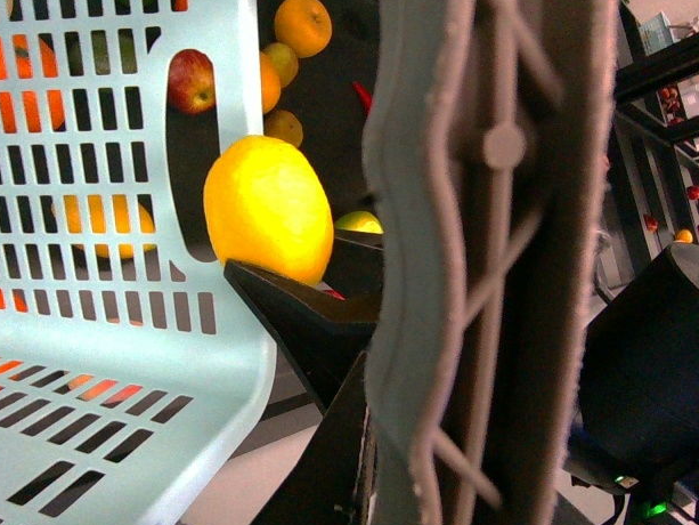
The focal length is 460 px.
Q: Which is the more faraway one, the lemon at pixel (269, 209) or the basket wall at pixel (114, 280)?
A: the basket wall
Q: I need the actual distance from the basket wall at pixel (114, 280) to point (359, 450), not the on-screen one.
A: about 21.7 cm
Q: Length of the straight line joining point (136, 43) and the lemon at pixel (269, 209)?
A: about 12.8 cm
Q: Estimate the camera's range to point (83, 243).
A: about 24.0 cm
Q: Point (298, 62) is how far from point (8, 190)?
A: about 47.9 cm
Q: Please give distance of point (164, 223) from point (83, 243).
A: about 4.5 cm
